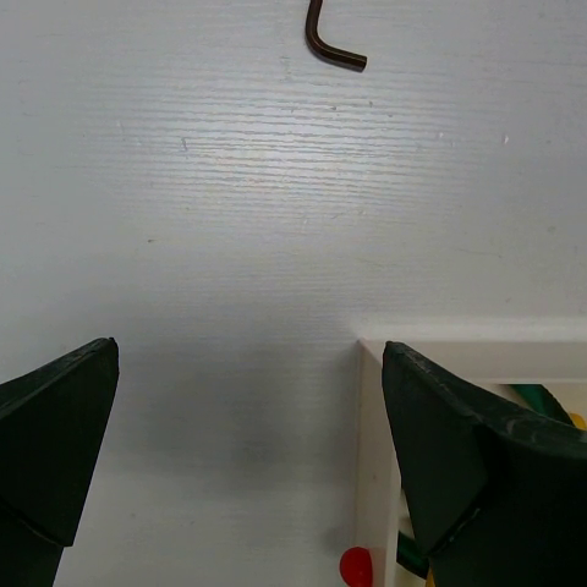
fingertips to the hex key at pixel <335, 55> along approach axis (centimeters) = 16.4
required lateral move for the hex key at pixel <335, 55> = right
